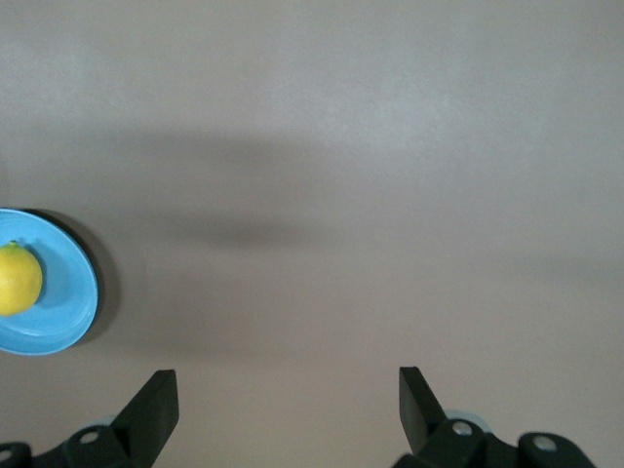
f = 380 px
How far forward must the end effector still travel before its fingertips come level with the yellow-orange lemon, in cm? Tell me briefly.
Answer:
Close to 27.7 centimetres.
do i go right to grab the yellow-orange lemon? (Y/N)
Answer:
N
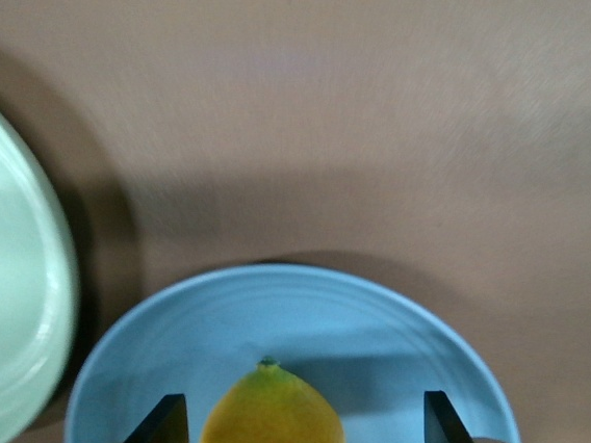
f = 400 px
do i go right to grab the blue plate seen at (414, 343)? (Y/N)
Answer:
Y
